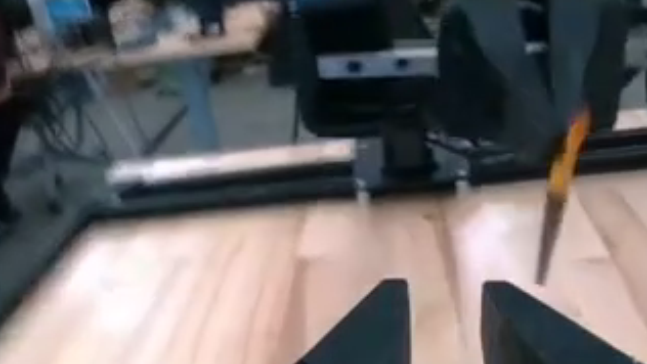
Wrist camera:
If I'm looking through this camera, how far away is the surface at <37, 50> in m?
2.16
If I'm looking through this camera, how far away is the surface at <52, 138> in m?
3.12
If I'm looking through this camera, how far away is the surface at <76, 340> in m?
0.56
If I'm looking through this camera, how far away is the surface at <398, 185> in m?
0.71
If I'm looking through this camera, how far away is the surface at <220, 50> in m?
1.94
